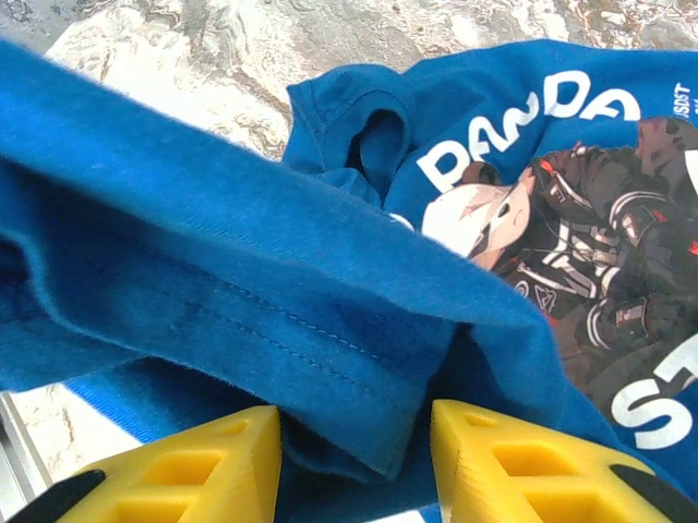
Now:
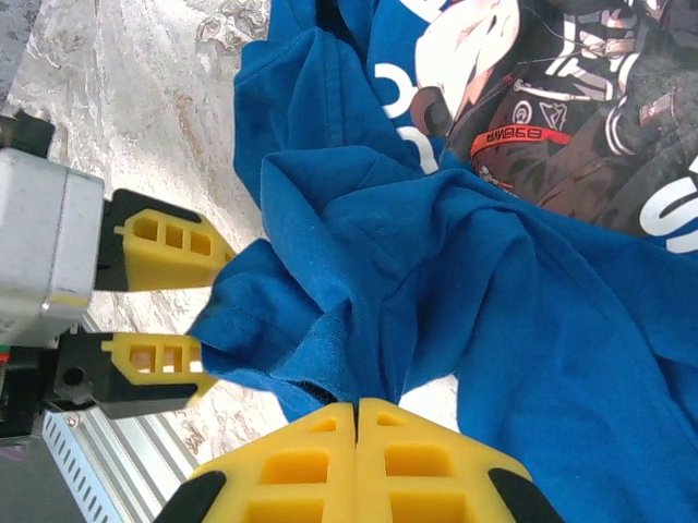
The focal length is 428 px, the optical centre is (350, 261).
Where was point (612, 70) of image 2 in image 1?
[597, 274]
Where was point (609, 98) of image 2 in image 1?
[592, 296]
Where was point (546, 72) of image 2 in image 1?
[543, 261]
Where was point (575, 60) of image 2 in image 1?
[566, 257]
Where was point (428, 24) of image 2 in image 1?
[440, 193]
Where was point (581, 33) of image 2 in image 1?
[573, 237]
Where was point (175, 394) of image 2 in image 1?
moved
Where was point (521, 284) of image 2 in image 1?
hidden
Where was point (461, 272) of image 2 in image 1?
hidden
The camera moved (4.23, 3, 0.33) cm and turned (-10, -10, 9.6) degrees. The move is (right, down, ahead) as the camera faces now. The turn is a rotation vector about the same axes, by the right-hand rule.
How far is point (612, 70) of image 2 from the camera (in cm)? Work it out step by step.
Same point in image 1: (597, 274)
Lens distortion: small
Without the rotation = (597, 274) rotated by (10, 10, -9.6) degrees = (707, 141)
Parallax in x = 707 - 612 = 95 px
Pixels from centre = 707 - 350 = 357 px
Depth = (focal length · move right - pixels from centre · move ahead) / parallax = (428 · 4.23 - 357 · 0.33) / 95 = (1810.44 - 117.81) / 95 = 1692.63 / 95 = 17.8 cm
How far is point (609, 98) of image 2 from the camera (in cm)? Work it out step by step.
Same point in image 1: (592, 296)
Lens distortion: small
Without the rotation = (592, 296) rotated by (10, 10, -9.6) degrees = (702, 167)
Parallax in x = 702 - 609 = 93 px
Pixels from centre = 702 - 350 = 352 px
Depth = (focal length · move right - pixels from centre · move ahead) / parallax = (428 · 4.23 - 352 · 0.33) / 93 = (1810.44 - 116.16) / 93 = 1694.28 / 93 = 18.2 cm
